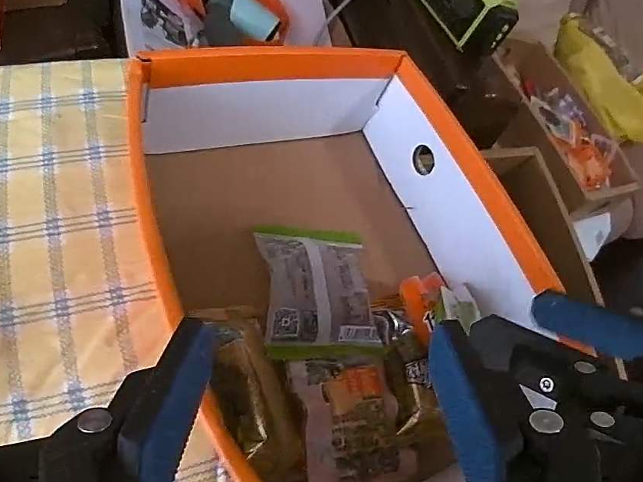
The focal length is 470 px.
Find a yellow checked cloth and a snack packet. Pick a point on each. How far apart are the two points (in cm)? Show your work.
Yellow checked cloth: pixel (64, 314), depth ≈ 20.3 cm
Snack packet: pixel (320, 300), depth ≈ 23.4 cm
Offset in the image plane ≈ 12.5 cm
Depth offset = 23.4 - 20.3 = 3.1 cm
Total distance = √(offset in the image plane² + depth offset²) = √(12.5² + 3.1²) = 12.9 cm
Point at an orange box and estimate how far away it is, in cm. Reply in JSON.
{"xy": [239, 137], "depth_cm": 29.1}
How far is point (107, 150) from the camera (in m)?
0.26
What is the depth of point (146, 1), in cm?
56.3
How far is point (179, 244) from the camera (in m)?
0.25
